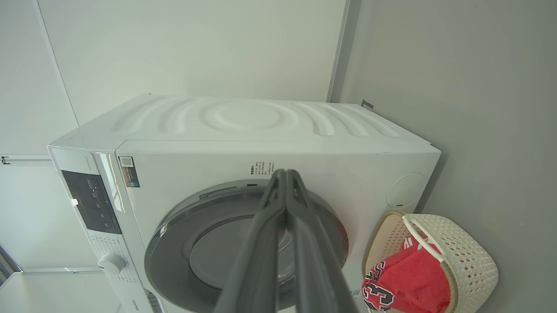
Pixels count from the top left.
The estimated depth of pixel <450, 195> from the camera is 39.4 cm.
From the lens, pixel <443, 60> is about 39.8 cm away.
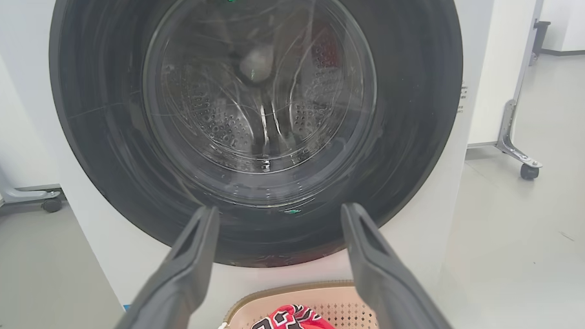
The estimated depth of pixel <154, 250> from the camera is 47.2 cm.
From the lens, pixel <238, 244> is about 43.3 cm away.
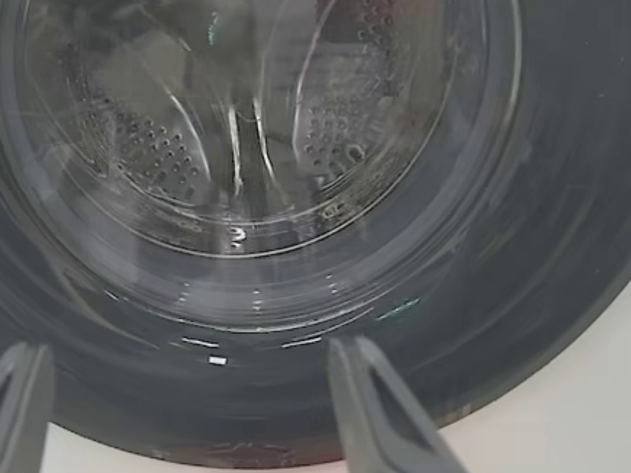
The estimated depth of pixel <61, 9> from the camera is 38.3 cm.
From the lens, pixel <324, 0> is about 41.3 cm away.
